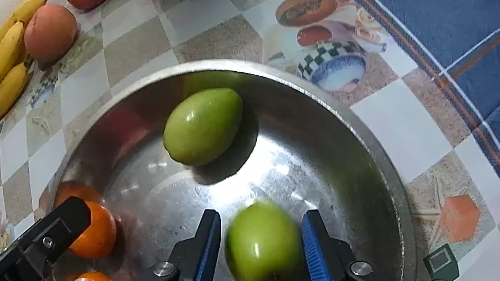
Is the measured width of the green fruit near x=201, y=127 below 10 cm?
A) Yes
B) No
A
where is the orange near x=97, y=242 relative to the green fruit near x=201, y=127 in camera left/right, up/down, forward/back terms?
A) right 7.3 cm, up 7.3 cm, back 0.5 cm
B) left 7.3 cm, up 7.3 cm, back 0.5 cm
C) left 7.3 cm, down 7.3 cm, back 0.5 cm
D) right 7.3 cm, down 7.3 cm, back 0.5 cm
C
